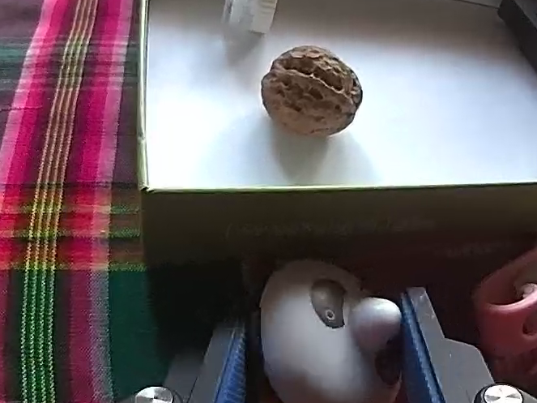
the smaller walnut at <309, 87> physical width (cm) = 3.0
